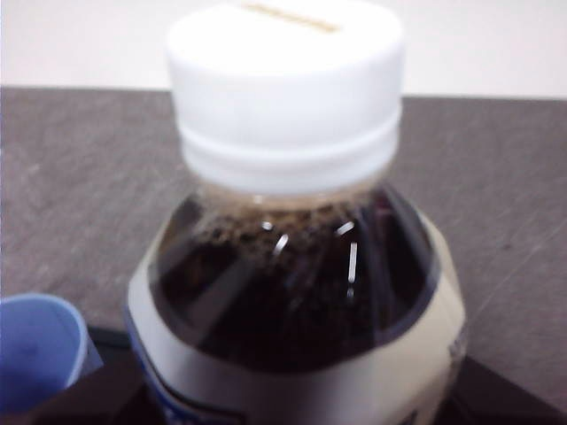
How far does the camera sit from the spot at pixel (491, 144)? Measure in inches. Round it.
Its depth is about 18 in.
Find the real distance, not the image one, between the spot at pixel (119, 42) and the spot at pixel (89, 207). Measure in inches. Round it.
It's about 12 in.
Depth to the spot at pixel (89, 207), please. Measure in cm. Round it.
Somewhere near 41 cm.
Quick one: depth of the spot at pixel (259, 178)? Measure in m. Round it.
Somewhere near 0.15 m.
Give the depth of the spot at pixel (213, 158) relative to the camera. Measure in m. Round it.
0.15 m or so.
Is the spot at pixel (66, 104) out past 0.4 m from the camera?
Yes
